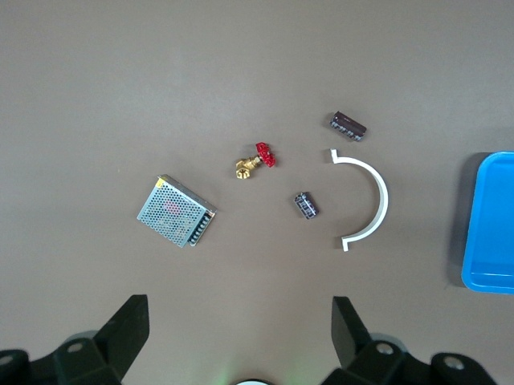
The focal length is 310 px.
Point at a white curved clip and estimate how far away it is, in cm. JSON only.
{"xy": [373, 224], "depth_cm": 58.5}
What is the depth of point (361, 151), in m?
0.582
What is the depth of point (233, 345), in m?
0.687
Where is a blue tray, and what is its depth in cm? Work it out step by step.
Position in the image: (487, 268)
Opposite edges: (487, 156), (487, 291)
Size in the image = 291 − 156 = 135 px
Real size ≈ 25.3 cm
Distance from the camera = focal length × real size / size in the image = 310 × 25.3 / 135 = 58.1 cm
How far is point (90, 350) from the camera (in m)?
0.104
